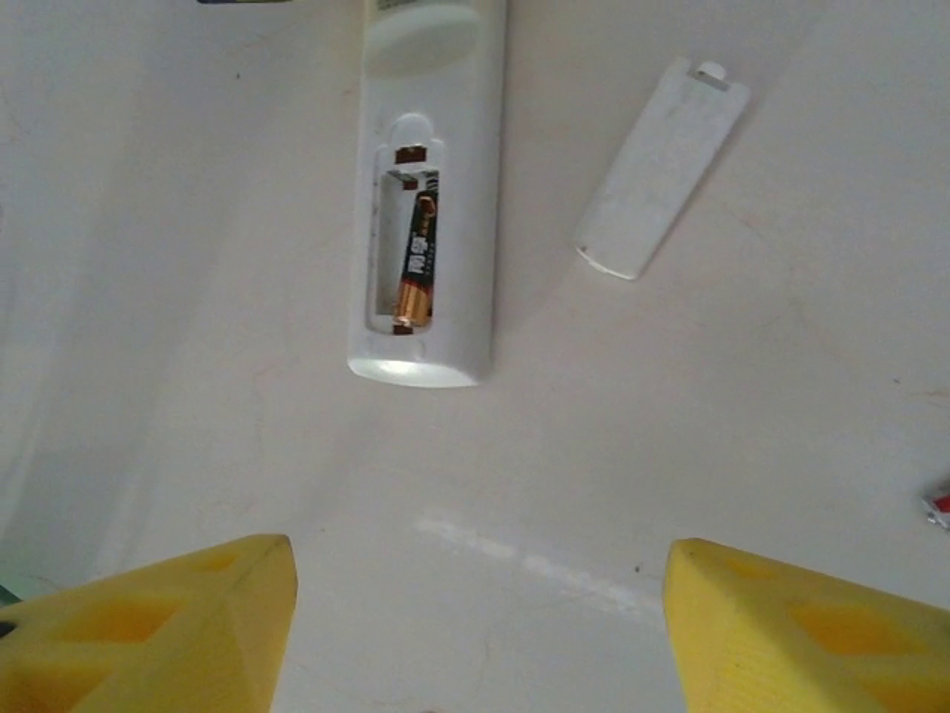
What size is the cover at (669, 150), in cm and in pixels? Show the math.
True span ≈ 6.4 cm
Edge pixels: (601, 269), (718, 66)
Span in the image = sqrt((718 - 601)^2 + (269 - 66)^2) = 234 px
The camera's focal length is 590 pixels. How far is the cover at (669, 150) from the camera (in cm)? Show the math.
Depth = focal length * true span / span in the image = 590 * 6.4 / 234 = 16.1 cm
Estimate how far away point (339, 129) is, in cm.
21.8
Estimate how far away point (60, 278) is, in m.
0.293
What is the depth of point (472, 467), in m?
0.198
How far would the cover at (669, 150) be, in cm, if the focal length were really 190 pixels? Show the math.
Depth = focal length * true span / span in the image = 190 * 6.4 / 234 = 5.2 cm
